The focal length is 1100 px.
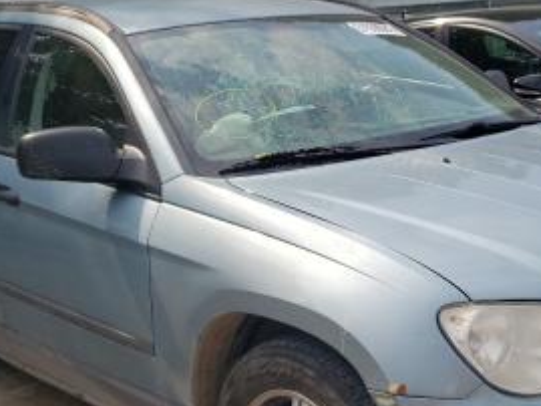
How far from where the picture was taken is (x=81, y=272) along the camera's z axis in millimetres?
3663

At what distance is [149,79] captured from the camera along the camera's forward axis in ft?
12.0

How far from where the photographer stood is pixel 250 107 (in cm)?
365

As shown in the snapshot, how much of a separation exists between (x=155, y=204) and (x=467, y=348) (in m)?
1.19

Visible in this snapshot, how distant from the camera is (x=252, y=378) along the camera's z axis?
3.04 m

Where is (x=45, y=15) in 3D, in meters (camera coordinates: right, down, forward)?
(-0.83, -0.70, 4.24)

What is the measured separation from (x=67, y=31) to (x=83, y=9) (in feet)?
0.41

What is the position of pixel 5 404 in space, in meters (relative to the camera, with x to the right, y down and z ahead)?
(-1.13, 0.87, 4.80)

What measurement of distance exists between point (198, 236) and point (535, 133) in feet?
4.36

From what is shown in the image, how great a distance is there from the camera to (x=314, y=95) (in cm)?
379

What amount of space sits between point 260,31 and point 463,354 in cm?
183

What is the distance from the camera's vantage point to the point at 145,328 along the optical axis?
3420 millimetres

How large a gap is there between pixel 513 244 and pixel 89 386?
1729 mm

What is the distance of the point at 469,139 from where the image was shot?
3676 mm

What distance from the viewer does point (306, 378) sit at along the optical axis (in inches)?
112

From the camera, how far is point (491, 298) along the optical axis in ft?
8.54

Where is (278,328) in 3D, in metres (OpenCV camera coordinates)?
(0.02, 0.35, 3.06)
